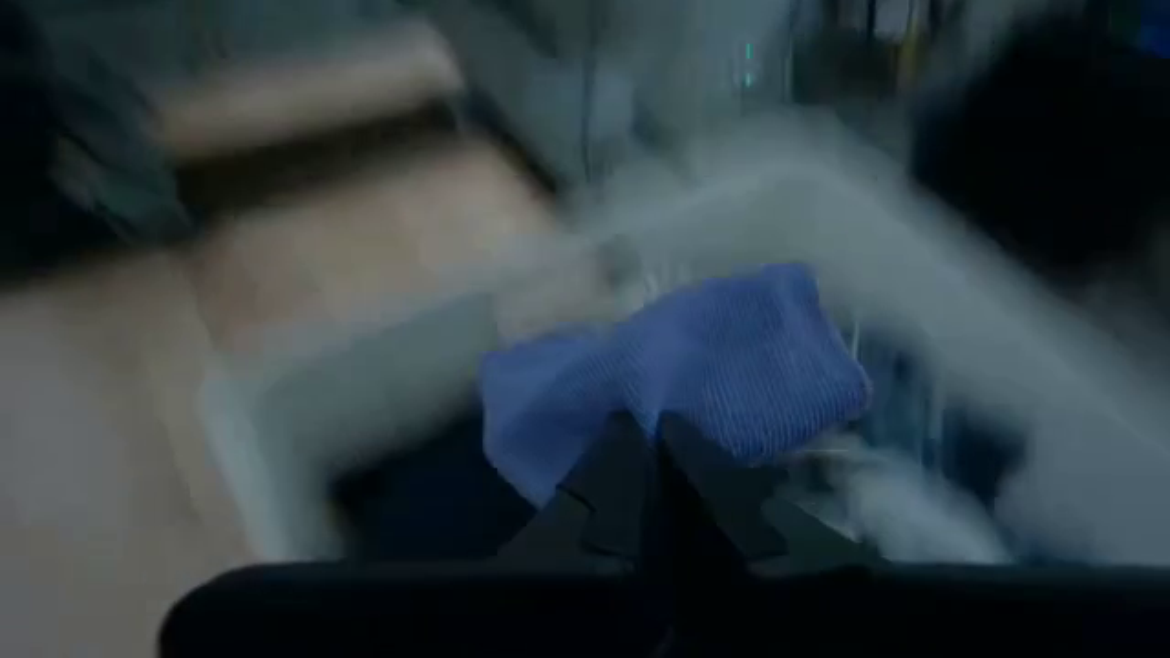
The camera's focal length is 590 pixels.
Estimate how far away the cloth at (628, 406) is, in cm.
12.6
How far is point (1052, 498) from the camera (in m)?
0.277
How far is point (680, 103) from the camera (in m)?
1.819
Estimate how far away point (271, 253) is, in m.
0.496
